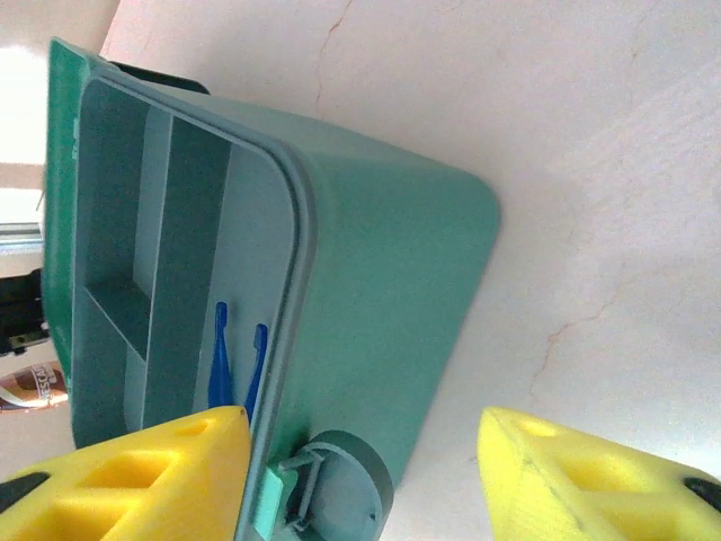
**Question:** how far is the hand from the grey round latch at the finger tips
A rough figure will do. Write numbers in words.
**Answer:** Sixty-eight millimetres

